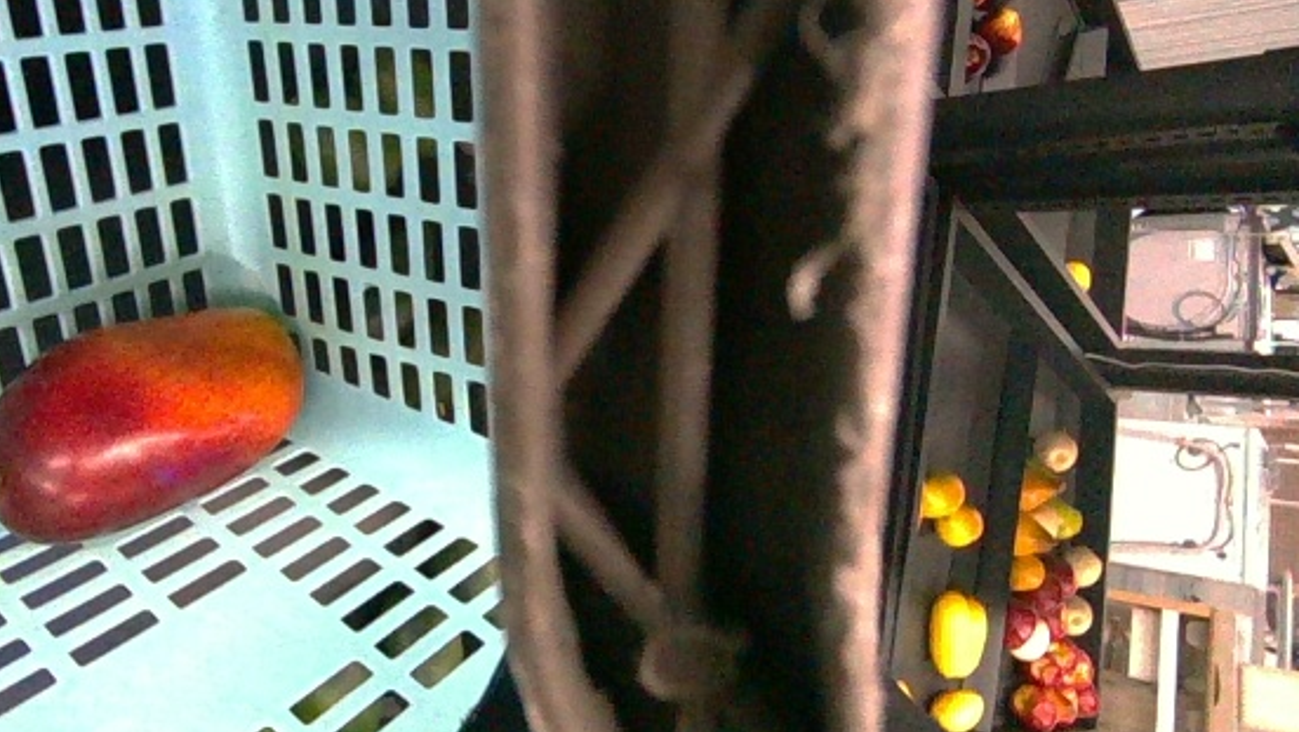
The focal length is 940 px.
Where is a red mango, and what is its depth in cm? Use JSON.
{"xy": [137, 424], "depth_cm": 28.1}
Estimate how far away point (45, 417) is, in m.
0.270
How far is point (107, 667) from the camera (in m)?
0.254
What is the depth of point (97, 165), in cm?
30.7
